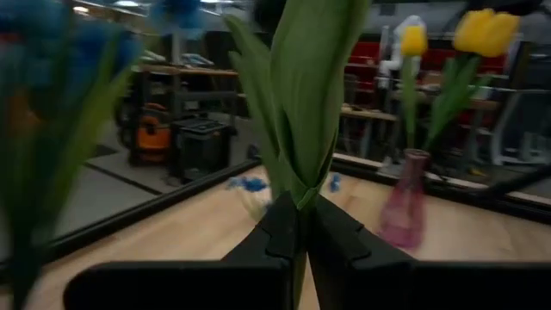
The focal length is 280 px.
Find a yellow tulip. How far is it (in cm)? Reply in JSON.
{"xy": [414, 38], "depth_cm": 41.0}
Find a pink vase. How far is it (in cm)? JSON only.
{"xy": [402, 213], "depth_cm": 42.2}
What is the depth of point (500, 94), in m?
2.294
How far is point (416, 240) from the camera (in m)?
0.423
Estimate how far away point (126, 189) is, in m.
2.310
